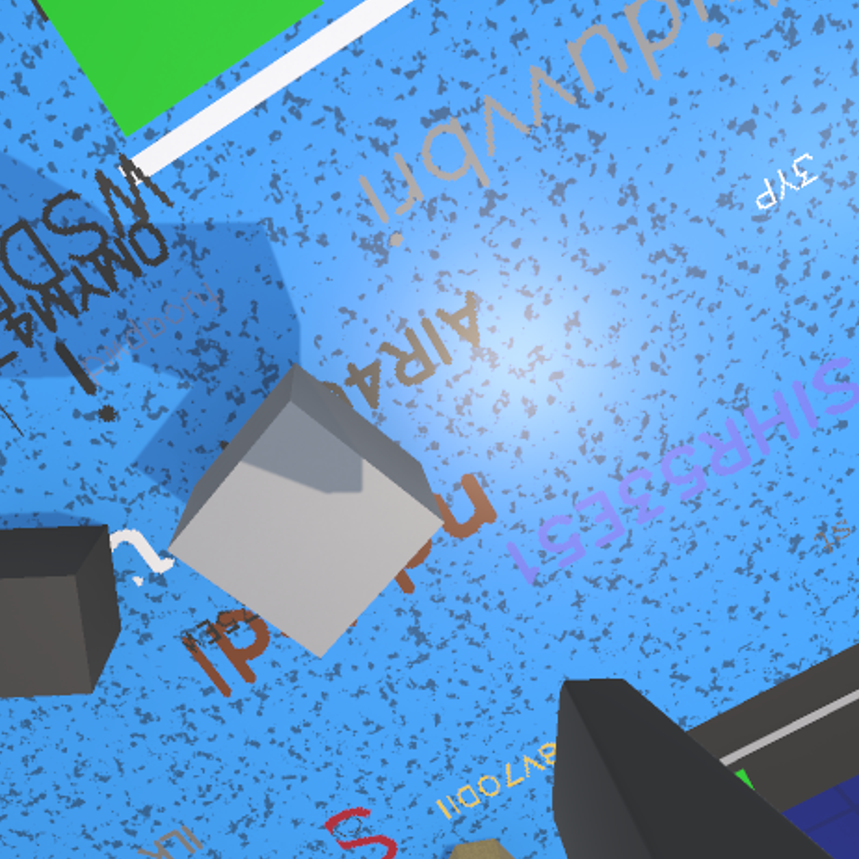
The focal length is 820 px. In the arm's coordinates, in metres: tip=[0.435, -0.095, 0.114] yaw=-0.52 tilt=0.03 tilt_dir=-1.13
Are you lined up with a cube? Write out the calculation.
Cube: pixel (307, 514)
Spot straight below the gripper: (281, 510)
Offset right in the image: about 0.005 m
Offset up in the image: about -0.001 m
Image right, in the arm's axes = (cos(yaw), sin(yaw)) = (cos(-0.52), sin(-0.52)) = (0.868, -0.497)
Image up, in the arm's axes = (-sin(yaw), cos(yaw)) = (0.497, 0.868)
Move = offset right * image right + offset up * image up = 0.005 * (0.868, -0.497) + (-0.001) * (0.497, 0.868) = (0.004, -0.003) m
New position = tip + move = (0.435, -0.095) + (0.004, -0.003) = (0.439, -0.098) m
Distance to move = sqrt(0.004^2 + (-0.003)^2) = 0.005 m
Lined up (within 0.02 m)? 0.005 < 0.02, so yes
